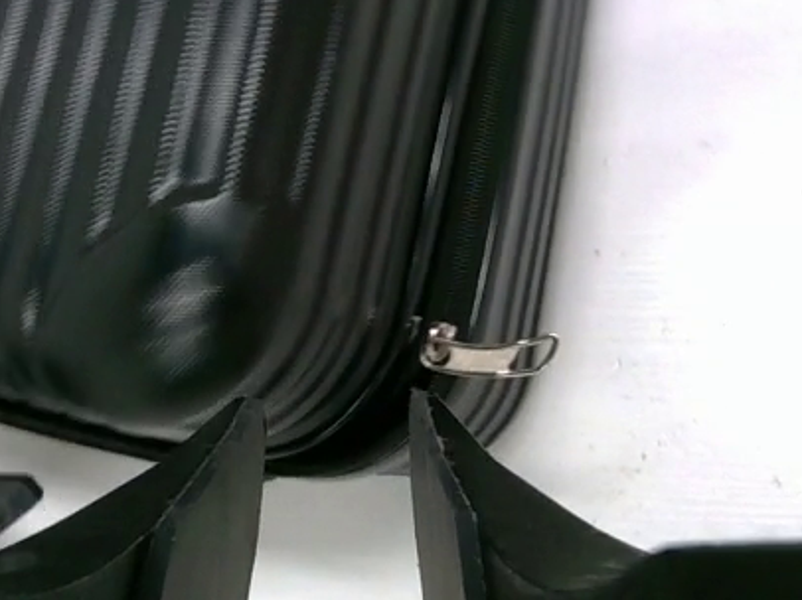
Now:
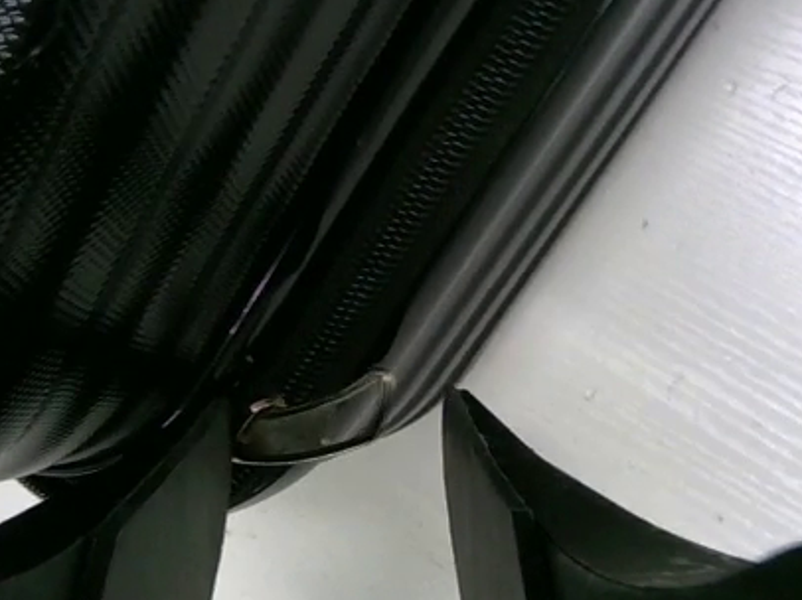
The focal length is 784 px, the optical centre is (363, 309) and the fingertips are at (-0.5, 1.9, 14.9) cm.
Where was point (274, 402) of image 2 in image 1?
[438, 323]
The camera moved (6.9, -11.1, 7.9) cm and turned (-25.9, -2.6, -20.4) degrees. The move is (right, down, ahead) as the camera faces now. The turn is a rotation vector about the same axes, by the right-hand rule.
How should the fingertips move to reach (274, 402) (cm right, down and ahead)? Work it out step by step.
Match in image 1: (438, 323)
Lens distortion: small
Corrected for the turn = (438, 323) rotated by (25.9, 2.6, 20.4) degrees = (539, -11)
Parallax in y = -11 − 402 = -413 px
Pixels from centre = -11 − 309 = -320 px
Depth = (focal length × move down − pixels from centre × move ahead) ÷ parallax = (784 × (-11.1) − (-320) × 7.9) ÷ (-413) = (-8702.4 − (-2528)) ÷ (-413) = -6174.4 ÷ (-413) = 15.0 cm
Right of the camera = (x − centre x) × depth ÷ focal length = (274 − 363) × 15.0 ÷ 784 = -1.7 cm
Down from the camera = (y − centre y) × depth ÷ focal length = (402 − 309) × 15.0 ÷ 784 = 1.8 cm
Offset = (right, down, depth) − fingertips = (-1.7, 1.8, 15.0) − (-0.5, 1.9, 14.9) = (-1.2, -0.1, 0.1) cm
Between the fingers? yes
